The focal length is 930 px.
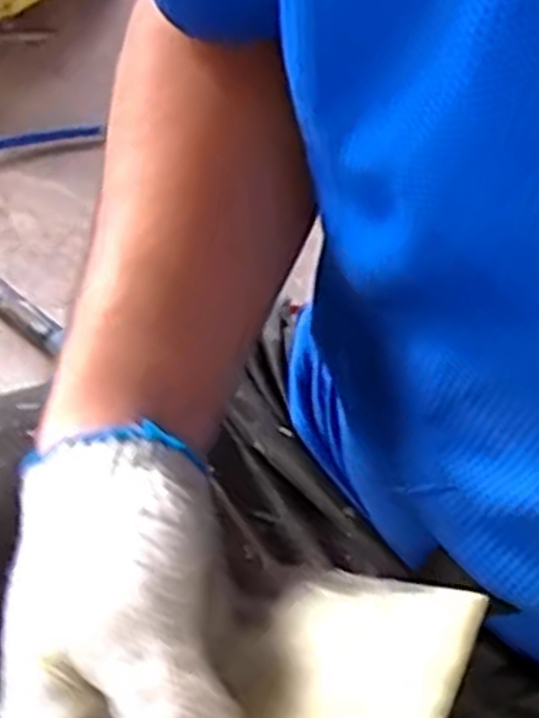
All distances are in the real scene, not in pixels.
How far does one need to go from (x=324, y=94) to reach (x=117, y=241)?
0.09 metres

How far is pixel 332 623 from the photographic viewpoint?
0.28 meters

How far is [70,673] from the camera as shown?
0.24m

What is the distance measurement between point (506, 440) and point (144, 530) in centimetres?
12.3

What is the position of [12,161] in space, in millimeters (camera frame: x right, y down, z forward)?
(-273, -207, 1050)

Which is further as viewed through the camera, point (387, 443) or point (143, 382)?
point (387, 443)

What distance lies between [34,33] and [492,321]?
3.182 feet

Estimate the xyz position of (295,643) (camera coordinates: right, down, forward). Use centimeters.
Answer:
(0.8, 8.6, 27.3)

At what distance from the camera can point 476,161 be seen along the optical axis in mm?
240

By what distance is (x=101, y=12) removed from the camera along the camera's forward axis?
44.26 inches

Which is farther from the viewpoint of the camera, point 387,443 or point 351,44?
point 387,443

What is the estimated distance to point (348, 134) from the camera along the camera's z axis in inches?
11.11

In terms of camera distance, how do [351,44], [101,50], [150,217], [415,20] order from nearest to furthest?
[415,20], [351,44], [150,217], [101,50]

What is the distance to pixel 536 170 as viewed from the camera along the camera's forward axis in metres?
0.23

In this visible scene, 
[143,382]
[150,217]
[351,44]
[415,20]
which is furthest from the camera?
[150,217]

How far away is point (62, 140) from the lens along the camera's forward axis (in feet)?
3.47

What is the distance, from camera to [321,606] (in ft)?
0.94

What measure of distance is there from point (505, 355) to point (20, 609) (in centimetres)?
16.1

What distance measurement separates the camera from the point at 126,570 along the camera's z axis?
24.6 cm

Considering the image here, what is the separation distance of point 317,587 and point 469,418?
78 mm

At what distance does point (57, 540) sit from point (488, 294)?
143mm

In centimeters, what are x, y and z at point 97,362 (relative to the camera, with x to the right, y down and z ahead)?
(-5.5, 0.2, 30.7)

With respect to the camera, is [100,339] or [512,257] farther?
[100,339]
